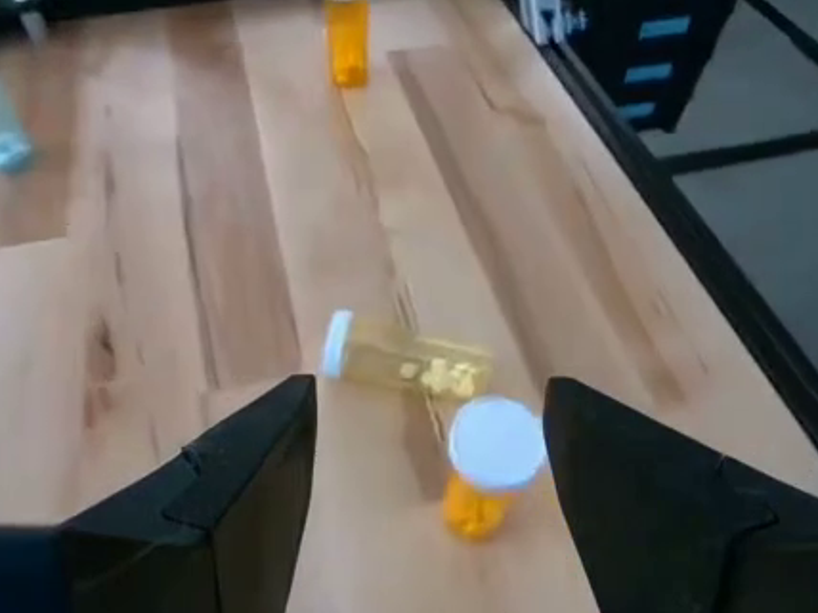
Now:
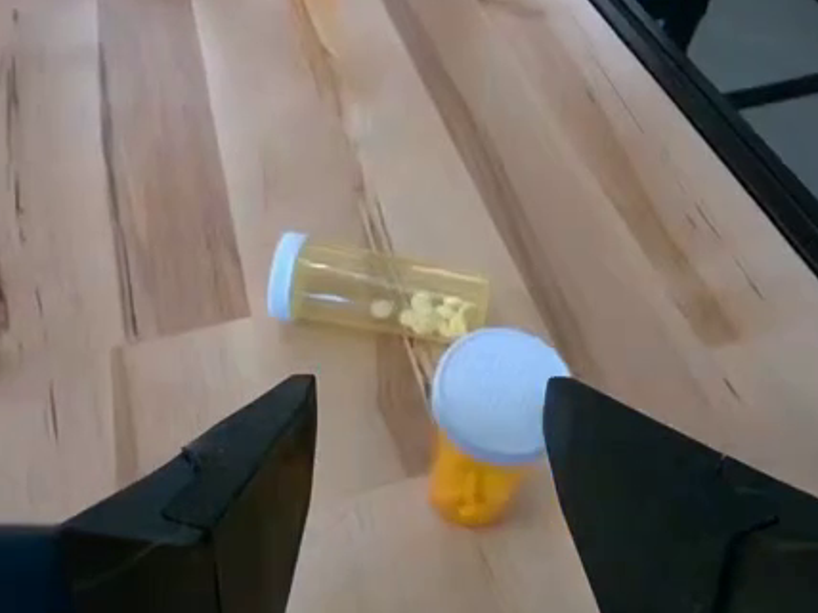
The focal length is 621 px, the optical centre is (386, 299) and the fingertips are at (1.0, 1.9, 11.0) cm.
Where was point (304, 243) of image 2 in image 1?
[352, 319]
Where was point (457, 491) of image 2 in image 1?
[463, 513]
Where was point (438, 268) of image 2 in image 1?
[452, 341]
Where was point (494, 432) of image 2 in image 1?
[492, 468]
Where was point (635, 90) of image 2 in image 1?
[616, 193]
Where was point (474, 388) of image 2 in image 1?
[478, 437]
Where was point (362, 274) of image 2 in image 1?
[393, 344]
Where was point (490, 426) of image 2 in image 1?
[489, 464]
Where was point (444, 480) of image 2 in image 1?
[453, 505]
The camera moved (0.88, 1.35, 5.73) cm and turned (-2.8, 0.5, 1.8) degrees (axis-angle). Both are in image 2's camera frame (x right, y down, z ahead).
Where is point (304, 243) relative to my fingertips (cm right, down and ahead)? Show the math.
In image 1: (352, 319)
Lens distortion: small
Without the rotation = (352, 319) rotated by (2.8, -0.5, -1.8) degrees = (347, 290)
Parallax in y = 290 - 243 = 47 px
Pixels from centre = 290 - 299 = -9 px
Depth = (focal length · move down - pixels from centre · move ahead) / parallax = (621 · 1.35 - (-9) · 5.73) / 47 = (838.35 - (-51.57)) / 47 = 889.92 / 47 = 18.9 cm
Right of the camera = (x - centre x) · depth / focal length = (304 - 386) · 18.9 / 621 = -2.5 cm
Down from the camera = (y - centre y) · depth / focal length = (243 - 299) · 18.9 / 621 = -1.7 cm
Offset = (right, down, depth) - fingertips = (-2.5, -1.7, 18.9) - (1.0, 1.9, 11.0) = (-3.5, -3.6, 7.9) cm
Is that point where the fingertips would close? no
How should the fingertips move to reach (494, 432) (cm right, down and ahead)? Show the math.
In image 1: (492, 468)
Lens distortion: small
Without the rotation = (492, 468) rotated by (2.8, -0.5, -1.8) degrees = (490, 432)
Parallax in x = 490 - 494 = -4 px, too small to triangulate
Estimated depth ≈ 11.2 cm
Right of the camera = (x - centre x) · depth / focal length = (494 - 386) · 11.2 / 621 = 1.9 cm
Down from the camera = (y - centre y) · depth / focal length = (432 - 299) · 11.2 / 621 = 2.4 cm
Offset = (right, down, depth) - fingertips = (1.9, 2.4, 11.2) - (1.0, 1.9, 11.0) = (0.9, 0.5, 0.2) cm
Is that point where the fingertips would close? yes
